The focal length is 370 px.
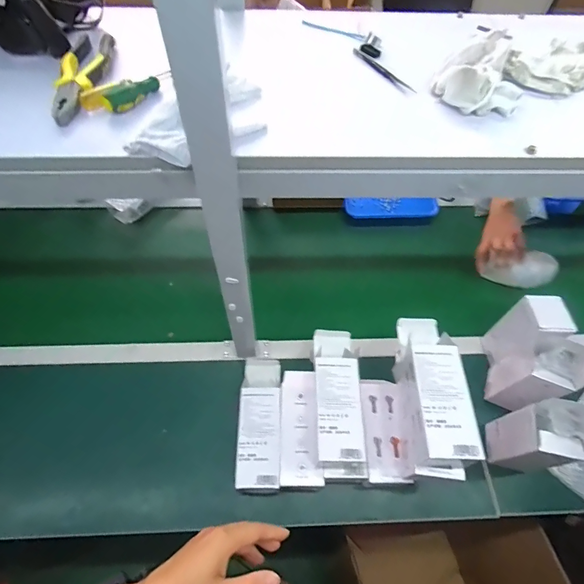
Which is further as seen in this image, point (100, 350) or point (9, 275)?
point (9, 275)

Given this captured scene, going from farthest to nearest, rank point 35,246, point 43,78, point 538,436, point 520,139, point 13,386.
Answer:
1. point 35,246
2. point 13,386
3. point 538,436
4. point 43,78
5. point 520,139

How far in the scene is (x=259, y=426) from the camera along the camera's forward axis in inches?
25.12

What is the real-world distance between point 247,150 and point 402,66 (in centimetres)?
28.3

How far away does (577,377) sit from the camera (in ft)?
1.963

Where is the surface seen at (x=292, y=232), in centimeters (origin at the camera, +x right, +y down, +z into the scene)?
(0.1, -17.2, 107.9)

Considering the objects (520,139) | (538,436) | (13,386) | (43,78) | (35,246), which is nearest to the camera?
(520,139)

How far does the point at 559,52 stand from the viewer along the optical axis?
1.798ft

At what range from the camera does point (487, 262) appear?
827 millimetres

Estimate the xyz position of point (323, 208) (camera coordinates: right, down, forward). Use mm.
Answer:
(87, -232, 1031)

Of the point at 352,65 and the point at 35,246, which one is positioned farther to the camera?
the point at 35,246

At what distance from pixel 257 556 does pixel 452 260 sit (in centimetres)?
87.2

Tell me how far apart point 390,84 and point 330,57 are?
110mm

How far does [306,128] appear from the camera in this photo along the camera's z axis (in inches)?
18.15

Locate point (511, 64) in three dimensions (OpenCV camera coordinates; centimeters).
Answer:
(29.4, -30.5, 49.8)

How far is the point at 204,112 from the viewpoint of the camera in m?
0.316

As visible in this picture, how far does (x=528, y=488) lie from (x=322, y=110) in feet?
2.374

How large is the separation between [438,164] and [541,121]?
0.146m

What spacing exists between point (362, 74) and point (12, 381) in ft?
2.791

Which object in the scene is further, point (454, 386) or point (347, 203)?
point (347, 203)

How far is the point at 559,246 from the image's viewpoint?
3.985 ft

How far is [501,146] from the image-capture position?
0.434m

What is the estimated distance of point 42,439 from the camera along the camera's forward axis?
2.482ft
